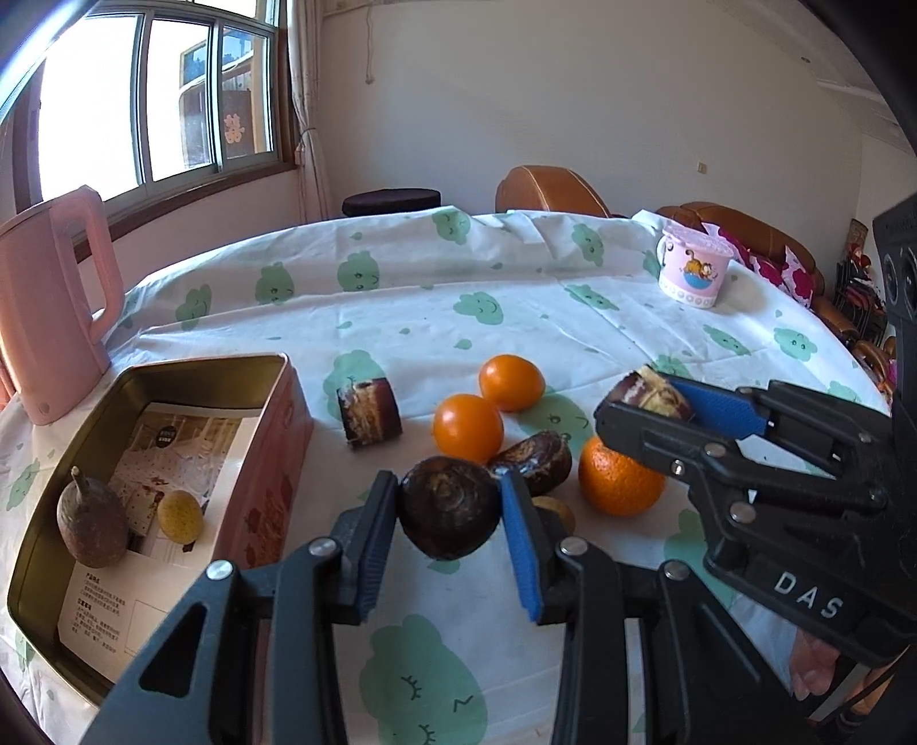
**A tight bounding box around the dark brown round fruit @ x=450, y=508 must grow to also include the pink cup. Which side edge has to be pushed outward, the right or left one?**
Right

**For an observer way out past the pink cup and the dark brown round fruit @ x=450, y=508, facing the camera, which would be the background object, the dark brown round fruit @ x=450, y=508 or the pink cup?**
The dark brown round fruit

**Going left to right through the image, is the small yellow fruit @ x=179, y=513 the first of the pink cup and the small yellow fruit @ x=179, y=513 you would count?**
Yes

**If a scanner bar swept this photo starting at its right side, which would it pass over sooner, the small yellow fruit @ x=179, y=513 or the dark brown round fruit @ x=450, y=508?**
The dark brown round fruit

**If this scene were split into depth-ordered layers for compositing, would the layer for the dark brown round fruit @ x=450, y=508 sit above the layer for the pink cup?**
Yes

